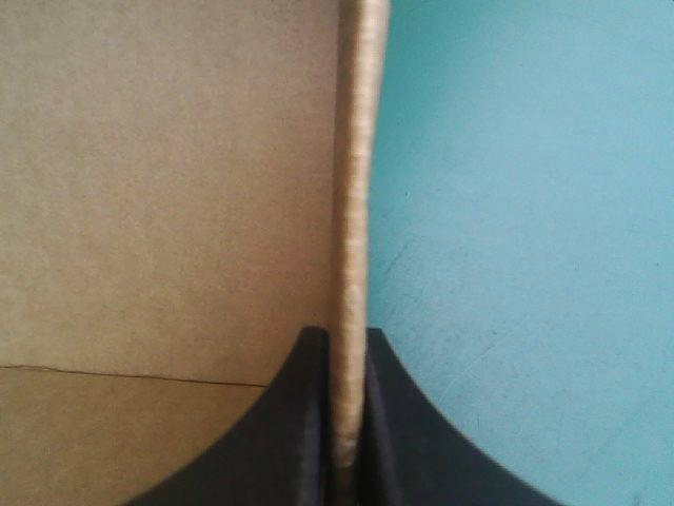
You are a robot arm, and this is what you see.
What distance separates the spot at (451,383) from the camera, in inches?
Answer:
About 13.1 in
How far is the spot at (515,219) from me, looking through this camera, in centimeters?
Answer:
About 36.8 cm
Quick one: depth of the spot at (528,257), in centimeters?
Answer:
About 35.8 cm
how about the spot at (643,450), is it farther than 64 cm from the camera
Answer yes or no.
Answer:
No
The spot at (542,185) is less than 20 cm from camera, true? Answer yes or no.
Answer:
No
